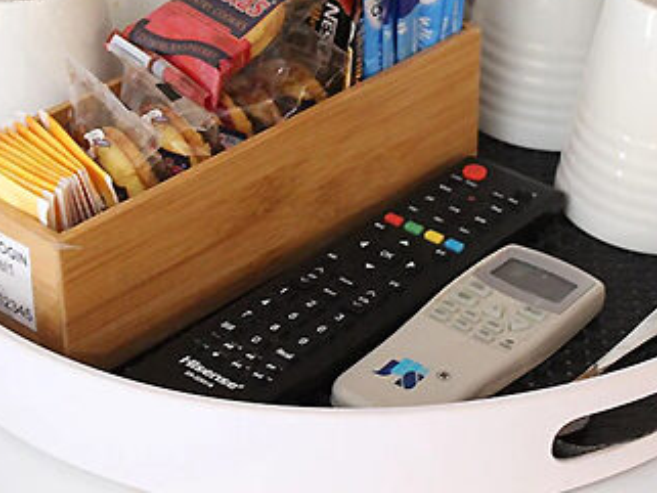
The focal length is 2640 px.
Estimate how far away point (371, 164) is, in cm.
99.5
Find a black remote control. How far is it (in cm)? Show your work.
Pixel: (348, 289)
Edge pixels: (136, 379), (537, 183)
Apparent size = √((537 - 136)² + (379 - 183)²) = 446 px
Real size ≈ 16.0 cm
Distance from the camera = focal length · real size / apparent size = 2640 · 16.0 / 446 = 94.7 cm
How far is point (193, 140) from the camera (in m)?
0.933
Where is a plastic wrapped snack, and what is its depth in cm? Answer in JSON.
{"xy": [232, 13], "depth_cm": 95.8}
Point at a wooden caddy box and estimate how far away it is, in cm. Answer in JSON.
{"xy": [222, 211], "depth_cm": 93.9}
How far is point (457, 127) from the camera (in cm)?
102.7
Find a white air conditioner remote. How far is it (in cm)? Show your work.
Pixel: (477, 332)
Edge pixels: (332, 404), (592, 277)
Apparent size = √((592 - 332)² + (404 - 277)²) = 289 px
Real size ≈ 10.2 cm
Distance from the camera = focal length · real size / apparent size = 2640 · 10.2 / 289 = 93.2 cm
